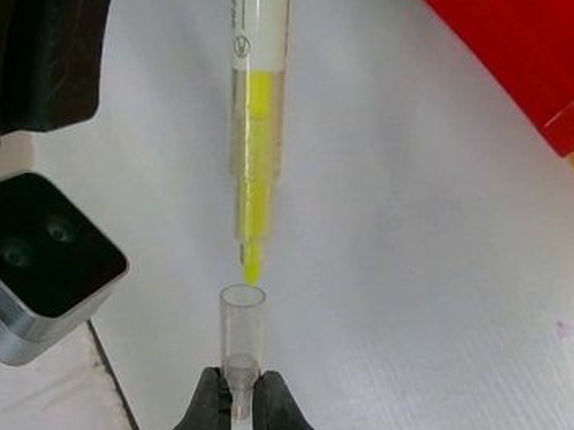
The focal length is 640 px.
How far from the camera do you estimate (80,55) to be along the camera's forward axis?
0.472 feet

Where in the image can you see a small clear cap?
(243, 316)

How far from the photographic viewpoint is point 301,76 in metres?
0.348

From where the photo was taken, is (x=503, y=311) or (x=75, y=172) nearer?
(x=503, y=311)

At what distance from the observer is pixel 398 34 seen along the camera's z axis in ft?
1.072

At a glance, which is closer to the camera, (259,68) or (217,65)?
(259,68)

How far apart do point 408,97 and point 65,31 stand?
0.219 metres

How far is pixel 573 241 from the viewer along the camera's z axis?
298 mm

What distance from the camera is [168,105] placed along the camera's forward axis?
0.381 m

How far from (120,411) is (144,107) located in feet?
0.643

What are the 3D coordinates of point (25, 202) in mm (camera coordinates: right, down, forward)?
(-70, -3, 167)

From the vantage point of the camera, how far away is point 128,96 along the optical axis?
0.392 m

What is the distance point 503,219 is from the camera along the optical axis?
310 mm

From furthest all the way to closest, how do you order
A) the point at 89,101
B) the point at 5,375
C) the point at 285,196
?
the point at 5,375, the point at 285,196, the point at 89,101

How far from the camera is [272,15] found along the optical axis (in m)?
0.103

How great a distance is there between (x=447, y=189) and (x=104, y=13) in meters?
0.214

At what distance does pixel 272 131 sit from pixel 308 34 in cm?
24.9

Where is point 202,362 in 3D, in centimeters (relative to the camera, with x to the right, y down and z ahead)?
(-5.1, 9.0, 38.0)
